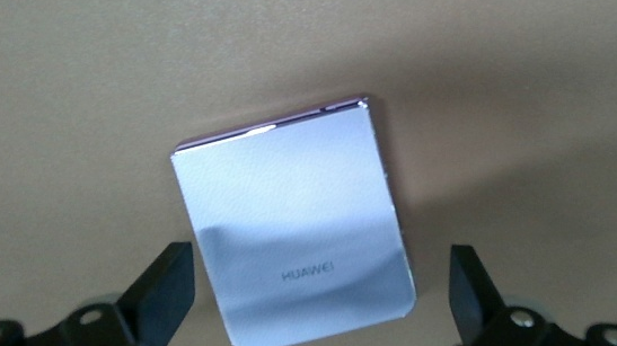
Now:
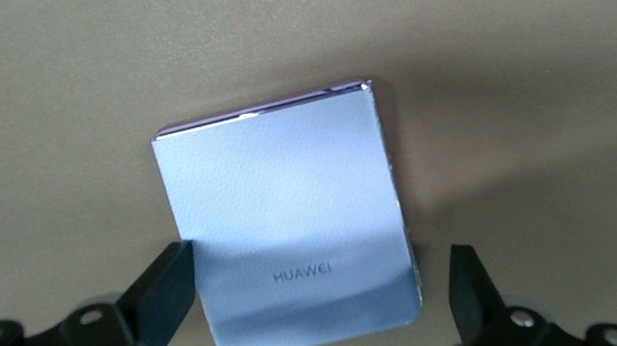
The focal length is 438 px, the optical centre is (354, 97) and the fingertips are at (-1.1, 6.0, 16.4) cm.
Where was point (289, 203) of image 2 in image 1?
[295, 210]
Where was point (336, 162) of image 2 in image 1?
[337, 172]
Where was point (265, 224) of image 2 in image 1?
[274, 229]
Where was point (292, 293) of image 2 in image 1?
[299, 290]
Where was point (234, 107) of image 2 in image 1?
[243, 123]
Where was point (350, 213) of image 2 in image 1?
[350, 217]
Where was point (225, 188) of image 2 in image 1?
[237, 197]
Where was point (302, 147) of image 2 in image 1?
[307, 158]
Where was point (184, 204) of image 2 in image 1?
[201, 212]
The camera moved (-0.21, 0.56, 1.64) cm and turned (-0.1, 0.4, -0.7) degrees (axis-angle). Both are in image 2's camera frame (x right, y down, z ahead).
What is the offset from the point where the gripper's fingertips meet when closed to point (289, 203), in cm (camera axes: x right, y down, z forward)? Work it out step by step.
Same point in image 1: (295, 210)
Lens distortion: small
Without the rotation = (295, 210) rotated by (0.1, -0.4, 0.7) degrees = (291, 209)
Shift in y = 209 - 203 = 6 px, too small to triangulate
Depth ~ 14.6 cm
Right of the camera = (x - centre x) * depth / focal length = (289 - 354) * 14.6 / 438 = -2.2 cm
Down from the camera = (y - centre y) * depth / focal length = (203 - 97) * 14.6 / 438 = 3.5 cm
From the fingertips = (right, down, depth) - fingertips = (-2.2, 3.5, 14.6) - (-1.1, 6.0, 16.4) = (-1.1, -2.5, -1.8) cm
Would closing now pinch that exact spot? no
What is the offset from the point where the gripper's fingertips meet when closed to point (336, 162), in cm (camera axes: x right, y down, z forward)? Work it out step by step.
Same point in image 1: (337, 172)
Lens distortion: small
Without the rotation = (337, 172) rotated by (0.1, -0.4, 0.7) degrees = (333, 171)
Shift in y = 171 - 162 = 9 px, too small to triangulate
Depth ~ 14.5 cm
Right of the camera = (x - centre x) * depth / focal length = (336 - 354) * 14.5 / 438 = -0.6 cm
Down from the camera = (y - centre y) * depth / focal length = (162 - 97) * 14.5 / 438 = 2.2 cm
From the fingertips = (right, down, depth) - fingertips = (-0.6, 2.2, 14.5) - (-1.1, 6.0, 16.4) = (0.5, -3.8, -1.9) cm
Would closing now pinch that exact spot? no
